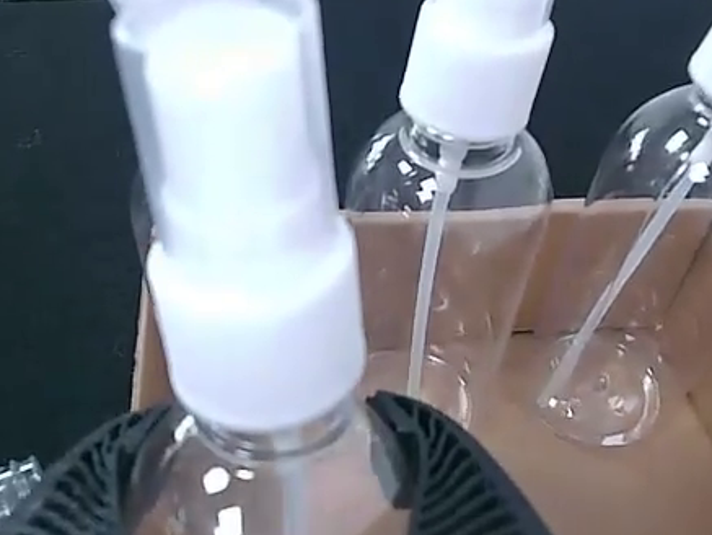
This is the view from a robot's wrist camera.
Question: How do the surface at (629,495) and the surface at (357,134) compare, which is closer to the camera?
Answer: The surface at (629,495), by the look of it.

Question: Range to the surface at (605,106)?
Answer: Its depth is about 304mm.

Question: Please identify which of the surface at (580,527) and the surface at (448,35) is nearest the camera.
Answer: I'd say the surface at (448,35).

Question: Give me the range from the camera to the surface at (631,442).
Answer: Approximately 201mm.

